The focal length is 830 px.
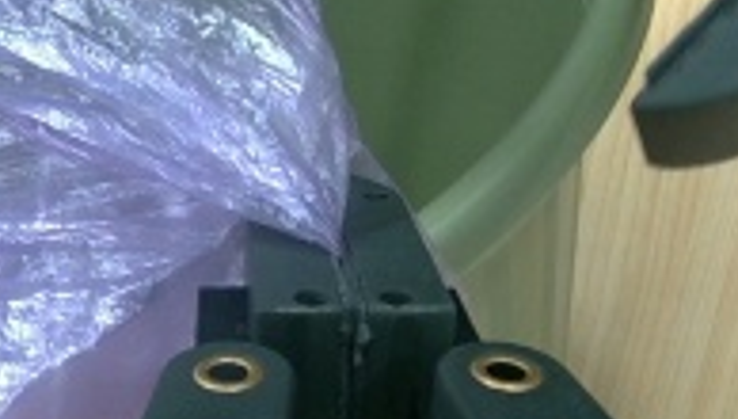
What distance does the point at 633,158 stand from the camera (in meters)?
0.387

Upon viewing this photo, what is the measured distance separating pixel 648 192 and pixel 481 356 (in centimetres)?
31.2

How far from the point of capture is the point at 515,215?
5.47 inches

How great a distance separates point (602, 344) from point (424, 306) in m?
0.263

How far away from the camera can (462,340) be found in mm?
92

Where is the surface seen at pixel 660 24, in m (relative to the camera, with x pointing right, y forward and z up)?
(0.141, 0.431, 0.090)

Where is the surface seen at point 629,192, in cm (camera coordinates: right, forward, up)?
(11.1, 37.6, 0.7)

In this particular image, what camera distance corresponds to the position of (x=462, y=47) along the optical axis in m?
0.269

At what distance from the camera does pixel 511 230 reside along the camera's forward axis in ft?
0.457

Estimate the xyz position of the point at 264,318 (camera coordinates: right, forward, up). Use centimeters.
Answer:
(-1.1, 8.4, -1.1)

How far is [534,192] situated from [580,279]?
221 mm

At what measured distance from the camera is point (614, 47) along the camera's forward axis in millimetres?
156

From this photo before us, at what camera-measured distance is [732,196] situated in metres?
0.361

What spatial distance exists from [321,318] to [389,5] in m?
0.214

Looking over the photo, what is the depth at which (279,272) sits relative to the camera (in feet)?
0.297

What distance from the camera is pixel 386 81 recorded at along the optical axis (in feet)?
0.993
